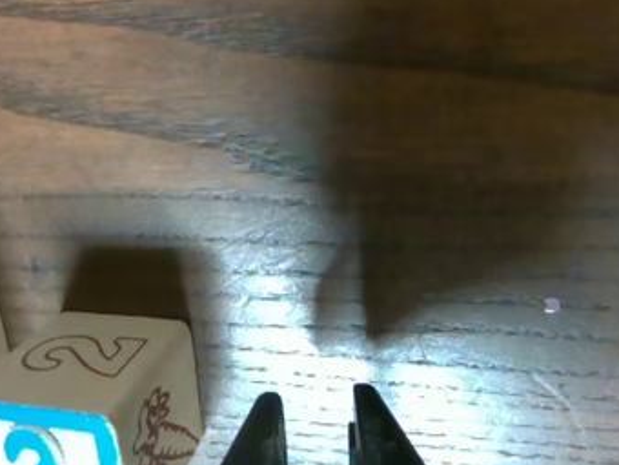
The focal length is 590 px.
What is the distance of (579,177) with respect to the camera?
91 mm

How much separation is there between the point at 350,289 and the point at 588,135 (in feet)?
0.149

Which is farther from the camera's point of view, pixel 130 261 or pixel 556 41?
pixel 130 261

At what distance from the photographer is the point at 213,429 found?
4.83 inches

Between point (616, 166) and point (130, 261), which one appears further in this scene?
point (130, 261)

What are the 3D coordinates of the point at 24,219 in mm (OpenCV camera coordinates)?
(-56, -2, 115)

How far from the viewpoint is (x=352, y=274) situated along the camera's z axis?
0.104 m

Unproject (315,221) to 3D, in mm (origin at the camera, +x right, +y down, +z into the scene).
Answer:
(1, -2, 102)

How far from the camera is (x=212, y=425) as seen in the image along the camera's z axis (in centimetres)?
12.2

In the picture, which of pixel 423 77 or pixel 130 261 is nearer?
pixel 423 77

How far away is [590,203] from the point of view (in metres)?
0.092

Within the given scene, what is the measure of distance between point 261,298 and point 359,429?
0.037 m

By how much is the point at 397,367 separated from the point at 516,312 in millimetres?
23

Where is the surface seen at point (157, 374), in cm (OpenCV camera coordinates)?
(-2.6, 2.5, 10.2)

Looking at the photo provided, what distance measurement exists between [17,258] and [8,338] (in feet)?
0.066

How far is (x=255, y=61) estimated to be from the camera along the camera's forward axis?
3.74 inches

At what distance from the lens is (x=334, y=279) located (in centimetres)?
10.5

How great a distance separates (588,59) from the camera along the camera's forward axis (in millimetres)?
85

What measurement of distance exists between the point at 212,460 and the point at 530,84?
97 millimetres

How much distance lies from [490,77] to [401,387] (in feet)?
0.187

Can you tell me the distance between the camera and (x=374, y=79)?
0.303 ft
